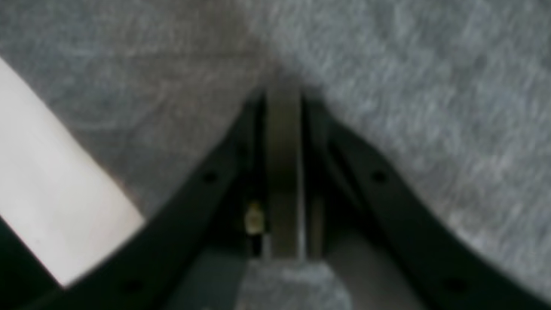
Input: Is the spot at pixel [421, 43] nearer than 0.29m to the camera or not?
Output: Yes
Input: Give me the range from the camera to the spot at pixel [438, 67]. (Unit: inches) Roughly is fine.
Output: Maybe 6in.
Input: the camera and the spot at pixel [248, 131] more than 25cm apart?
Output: No
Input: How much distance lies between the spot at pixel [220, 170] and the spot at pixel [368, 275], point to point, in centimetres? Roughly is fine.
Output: My estimate is 4cm.
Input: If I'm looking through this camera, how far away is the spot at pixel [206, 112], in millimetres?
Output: 205mm or so.
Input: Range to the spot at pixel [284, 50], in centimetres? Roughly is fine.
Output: 19cm or so.
